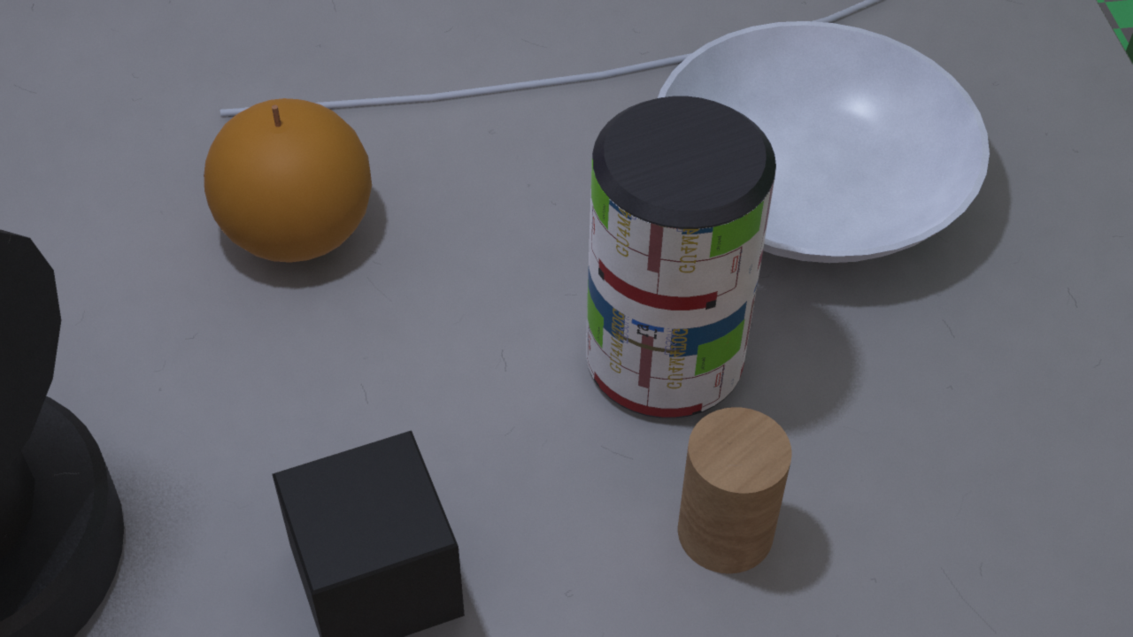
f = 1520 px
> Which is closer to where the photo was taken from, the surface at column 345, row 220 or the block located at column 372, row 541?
the block located at column 372, row 541
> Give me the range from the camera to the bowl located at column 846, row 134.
719 mm
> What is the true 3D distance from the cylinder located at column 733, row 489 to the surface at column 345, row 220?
213 mm
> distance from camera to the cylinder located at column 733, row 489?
532 mm
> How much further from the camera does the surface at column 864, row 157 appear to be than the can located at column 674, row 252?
173 mm
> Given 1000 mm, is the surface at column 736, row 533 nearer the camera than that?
yes
